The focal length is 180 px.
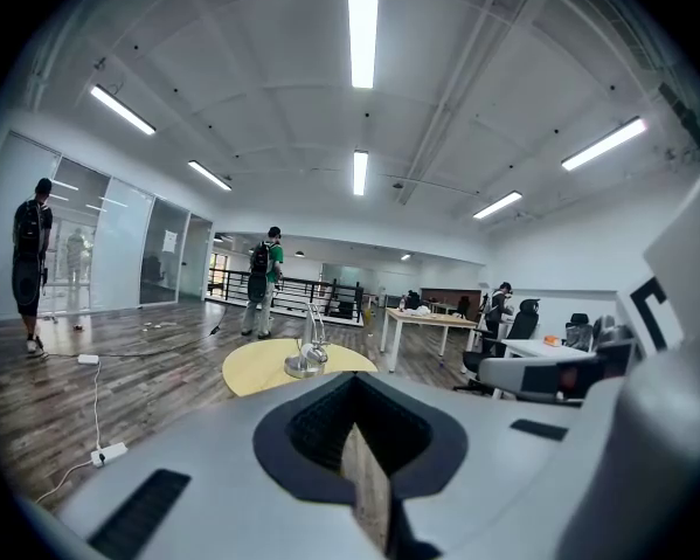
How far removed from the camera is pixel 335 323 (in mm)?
4437

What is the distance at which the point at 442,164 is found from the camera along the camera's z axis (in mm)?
2796

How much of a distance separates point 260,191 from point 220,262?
114.33 inches

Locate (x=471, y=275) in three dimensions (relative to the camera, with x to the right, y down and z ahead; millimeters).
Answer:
(3870, -161, 4956)

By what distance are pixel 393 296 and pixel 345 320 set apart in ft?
6.873

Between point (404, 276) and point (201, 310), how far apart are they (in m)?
6.005

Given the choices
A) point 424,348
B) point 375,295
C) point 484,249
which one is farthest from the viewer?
point 375,295

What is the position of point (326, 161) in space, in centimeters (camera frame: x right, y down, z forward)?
(-53.1, -267.2, 353.8)

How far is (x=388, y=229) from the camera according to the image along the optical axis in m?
4.452

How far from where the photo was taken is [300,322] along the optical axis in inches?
159.47

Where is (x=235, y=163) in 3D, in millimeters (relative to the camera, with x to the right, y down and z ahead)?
(-2997, -3073, 3654)

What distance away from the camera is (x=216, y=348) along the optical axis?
190.8cm

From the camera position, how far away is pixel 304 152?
330.6 cm

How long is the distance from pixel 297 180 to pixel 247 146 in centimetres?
153.2

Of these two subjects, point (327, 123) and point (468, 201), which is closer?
point (327, 123)

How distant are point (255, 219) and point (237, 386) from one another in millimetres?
5280

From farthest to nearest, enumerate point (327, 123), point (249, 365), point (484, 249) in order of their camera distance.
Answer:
point (484, 249) > point (327, 123) > point (249, 365)

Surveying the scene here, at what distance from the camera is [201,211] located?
12.980 ft

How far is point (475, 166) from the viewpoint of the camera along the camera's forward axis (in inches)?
100.74

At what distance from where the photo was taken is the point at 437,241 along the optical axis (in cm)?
438.4

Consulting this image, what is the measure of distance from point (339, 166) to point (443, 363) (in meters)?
4.476

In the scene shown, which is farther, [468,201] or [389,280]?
[389,280]
